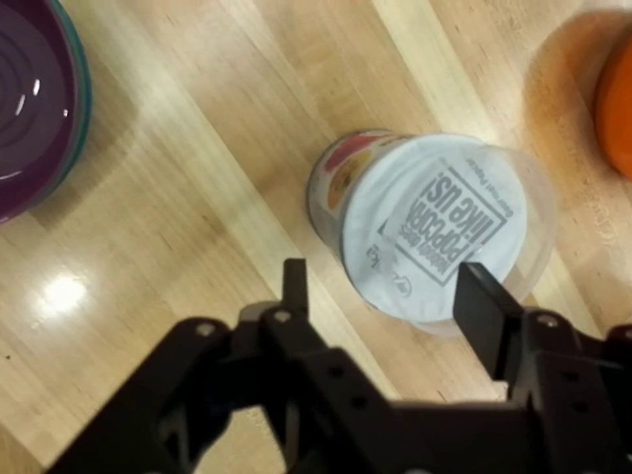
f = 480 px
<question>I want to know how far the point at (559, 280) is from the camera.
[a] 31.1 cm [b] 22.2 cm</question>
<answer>a</answer>
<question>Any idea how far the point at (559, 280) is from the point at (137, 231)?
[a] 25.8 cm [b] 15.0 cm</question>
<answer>a</answer>
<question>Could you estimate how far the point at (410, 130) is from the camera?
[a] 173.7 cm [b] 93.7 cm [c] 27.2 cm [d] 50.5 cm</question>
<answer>c</answer>
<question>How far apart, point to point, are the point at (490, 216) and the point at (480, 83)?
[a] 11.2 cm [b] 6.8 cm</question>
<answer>a</answer>
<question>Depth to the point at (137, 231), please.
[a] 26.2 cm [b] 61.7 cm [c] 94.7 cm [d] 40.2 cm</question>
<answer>a</answer>
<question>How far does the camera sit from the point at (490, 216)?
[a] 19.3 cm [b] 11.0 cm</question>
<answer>a</answer>
